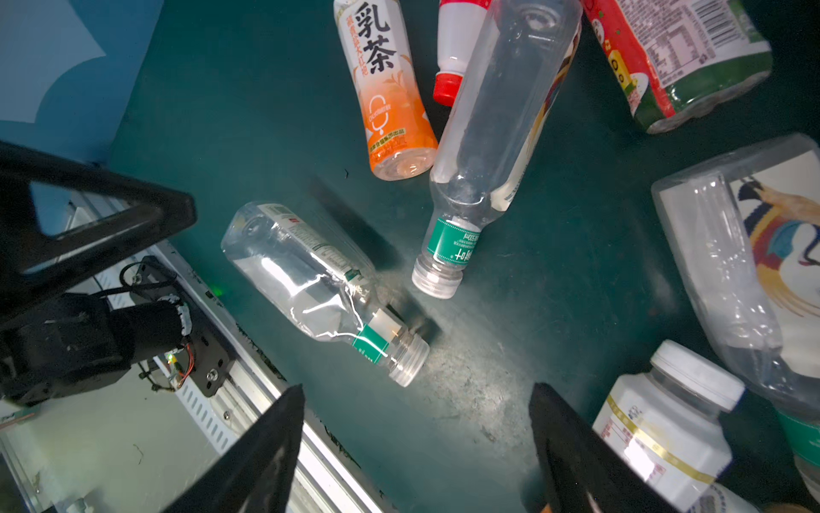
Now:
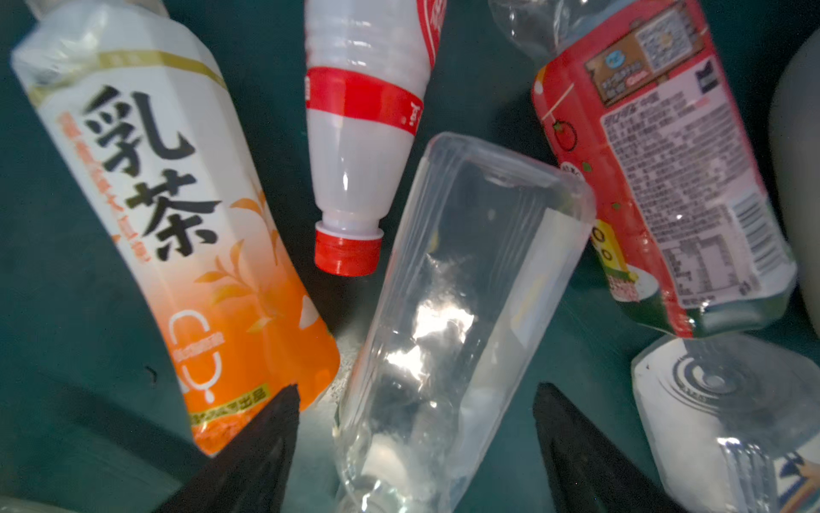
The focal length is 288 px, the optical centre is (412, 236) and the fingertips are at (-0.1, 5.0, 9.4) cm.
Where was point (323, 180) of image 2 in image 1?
[442, 42]
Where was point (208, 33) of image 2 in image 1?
out of view
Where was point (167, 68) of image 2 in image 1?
out of view
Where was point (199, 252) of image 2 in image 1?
[386, 70]
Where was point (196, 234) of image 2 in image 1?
[386, 62]
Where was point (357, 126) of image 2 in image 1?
[462, 6]
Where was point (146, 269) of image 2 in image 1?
[365, 78]
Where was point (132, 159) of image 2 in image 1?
[368, 30]
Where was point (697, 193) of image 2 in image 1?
[664, 2]
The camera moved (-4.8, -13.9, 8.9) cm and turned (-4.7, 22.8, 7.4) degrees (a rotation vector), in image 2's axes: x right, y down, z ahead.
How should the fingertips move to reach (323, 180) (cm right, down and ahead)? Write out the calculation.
In image 1: (442, 42)
Lens distortion: small, but non-square pixels can throw off triangulation
Estimated depth: about 11.6 cm
Right of the camera: about -3.6 cm
Down from the camera: about -2.1 cm
Offset = (right, down, depth) - fingertips = (-3.6, -2.1, 11.6) - (-0.1, 5.0, 9.4) = (-3.5, -7.1, 2.2) cm
Would the fingertips close on that exact spot? no
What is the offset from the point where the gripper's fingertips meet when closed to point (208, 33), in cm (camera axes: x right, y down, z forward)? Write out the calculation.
In image 1: out of view, so can't triangulate
Estimated depth: about 13.8 cm
Right of the camera: about -9.9 cm
Down from the camera: about -9.1 cm
Offset = (right, down, depth) - fingertips = (-9.9, -9.1, 13.8) - (-0.1, 5.0, 9.4) = (-9.8, -14.1, 4.4) cm
Would the fingertips close on that exact spot? no
